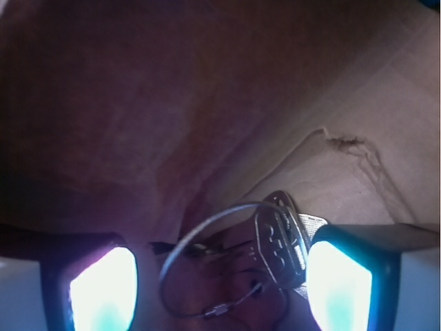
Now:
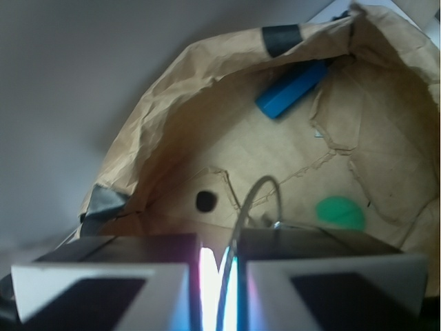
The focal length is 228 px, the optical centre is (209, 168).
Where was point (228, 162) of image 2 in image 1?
[373, 121]
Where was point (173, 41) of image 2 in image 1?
out of view
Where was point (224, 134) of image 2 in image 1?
[354, 59]
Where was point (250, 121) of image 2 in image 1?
[412, 19]
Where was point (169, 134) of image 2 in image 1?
[215, 49]
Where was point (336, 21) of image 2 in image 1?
out of view
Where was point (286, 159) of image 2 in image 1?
out of view
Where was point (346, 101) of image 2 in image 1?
out of view
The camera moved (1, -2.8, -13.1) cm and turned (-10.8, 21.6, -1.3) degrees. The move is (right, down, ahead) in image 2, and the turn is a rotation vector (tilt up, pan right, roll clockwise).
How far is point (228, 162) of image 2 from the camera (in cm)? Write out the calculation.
Same point in image 1: (373, 121)
Lens distortion: too large to triangulate
Depth ≈ 22.6 cm
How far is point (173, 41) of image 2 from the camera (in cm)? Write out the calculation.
Same point in image 1: out of view, so can't triangulate
Depth ≈ 13.6 cm
